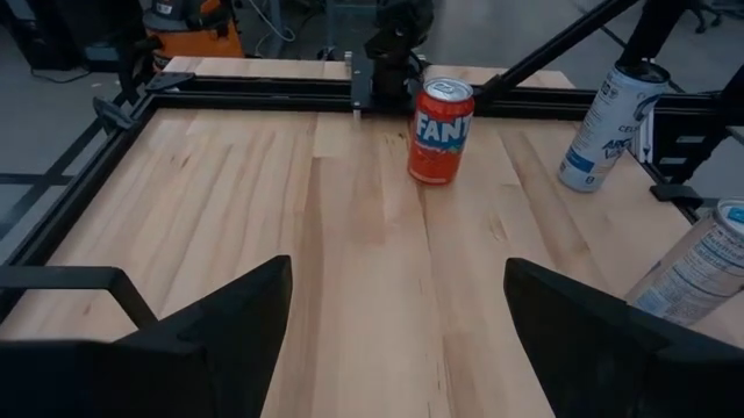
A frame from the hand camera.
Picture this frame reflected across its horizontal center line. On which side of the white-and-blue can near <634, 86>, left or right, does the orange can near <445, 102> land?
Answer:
left
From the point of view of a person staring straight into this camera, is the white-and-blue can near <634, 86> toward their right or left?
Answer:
left
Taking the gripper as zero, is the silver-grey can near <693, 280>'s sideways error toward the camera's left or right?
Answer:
right
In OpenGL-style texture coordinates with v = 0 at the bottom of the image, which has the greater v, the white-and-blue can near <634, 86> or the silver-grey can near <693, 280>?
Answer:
the white-and-blue can
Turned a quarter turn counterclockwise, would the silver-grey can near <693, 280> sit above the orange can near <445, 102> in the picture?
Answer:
yes
